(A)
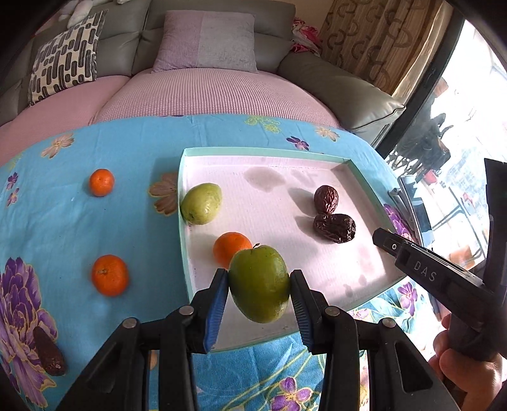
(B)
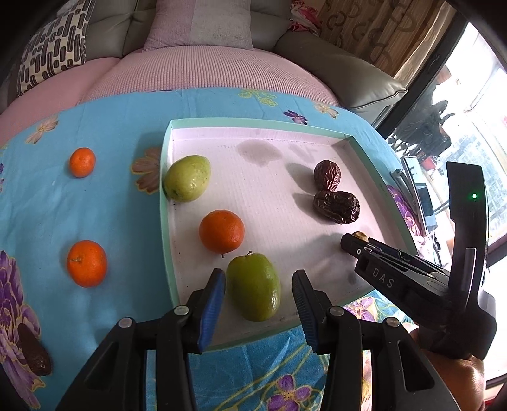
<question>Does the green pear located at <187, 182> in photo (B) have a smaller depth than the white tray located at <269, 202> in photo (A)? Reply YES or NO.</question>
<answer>YES</answer>
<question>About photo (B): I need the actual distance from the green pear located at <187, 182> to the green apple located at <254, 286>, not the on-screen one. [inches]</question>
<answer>3.7 inches</answer>
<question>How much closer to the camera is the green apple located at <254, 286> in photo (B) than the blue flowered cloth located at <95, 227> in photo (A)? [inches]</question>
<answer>1.7 inches</answer>
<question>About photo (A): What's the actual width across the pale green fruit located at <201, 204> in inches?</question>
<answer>1.6 inches</answer>
